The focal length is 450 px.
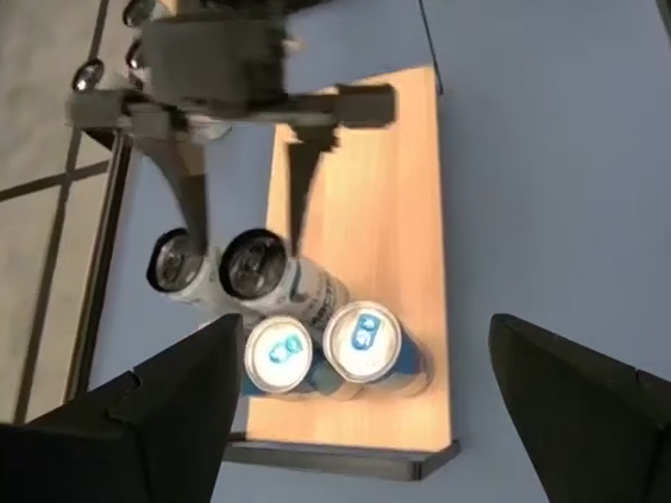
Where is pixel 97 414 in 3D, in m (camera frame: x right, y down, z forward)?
(-0.032, 0.022, 0.059)

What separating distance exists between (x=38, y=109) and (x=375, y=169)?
266.7 centimetres

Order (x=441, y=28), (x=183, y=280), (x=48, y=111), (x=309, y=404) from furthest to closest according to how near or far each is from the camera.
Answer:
(x=48, y=111) > (x=441, y=28) > (x=309, y=404) > (x=183, y=280)

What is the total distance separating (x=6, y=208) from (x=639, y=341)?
8.714 ft

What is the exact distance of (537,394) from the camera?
8.7cm

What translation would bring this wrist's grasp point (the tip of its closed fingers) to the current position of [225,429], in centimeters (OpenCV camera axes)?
(-3.0, 1.6, -1.9)

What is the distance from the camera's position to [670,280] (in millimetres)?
381

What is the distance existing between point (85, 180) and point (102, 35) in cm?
97.1

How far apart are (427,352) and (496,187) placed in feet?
0.630

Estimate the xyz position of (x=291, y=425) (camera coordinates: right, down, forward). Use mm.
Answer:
(-41, 161, 415)

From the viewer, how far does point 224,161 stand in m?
0.620

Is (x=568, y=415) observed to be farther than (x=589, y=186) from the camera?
No

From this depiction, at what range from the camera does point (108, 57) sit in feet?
7.741

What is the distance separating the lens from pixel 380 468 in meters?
0.256

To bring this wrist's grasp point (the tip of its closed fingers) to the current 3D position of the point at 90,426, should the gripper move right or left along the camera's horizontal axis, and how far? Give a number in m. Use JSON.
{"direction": "left", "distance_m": 0.039}

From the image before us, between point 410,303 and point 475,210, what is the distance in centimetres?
13.1

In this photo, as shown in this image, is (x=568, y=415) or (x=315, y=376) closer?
(x=568, y=415)

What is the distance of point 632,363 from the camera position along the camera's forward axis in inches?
14.51

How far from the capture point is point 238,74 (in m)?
0.205

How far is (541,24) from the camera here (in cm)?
51.5

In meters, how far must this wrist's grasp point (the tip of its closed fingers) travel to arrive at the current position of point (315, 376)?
0.202

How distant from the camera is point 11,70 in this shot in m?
2.714

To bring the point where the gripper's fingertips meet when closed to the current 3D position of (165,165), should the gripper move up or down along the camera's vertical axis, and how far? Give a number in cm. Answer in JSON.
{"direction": "up", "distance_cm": 6.8}

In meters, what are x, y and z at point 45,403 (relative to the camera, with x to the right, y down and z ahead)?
(-1.091, 0.570, 1.655)

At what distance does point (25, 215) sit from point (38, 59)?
3.722 ft

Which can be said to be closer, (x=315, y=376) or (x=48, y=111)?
(x=315, y=376)

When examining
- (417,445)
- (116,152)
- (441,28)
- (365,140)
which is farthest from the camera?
(116,152)
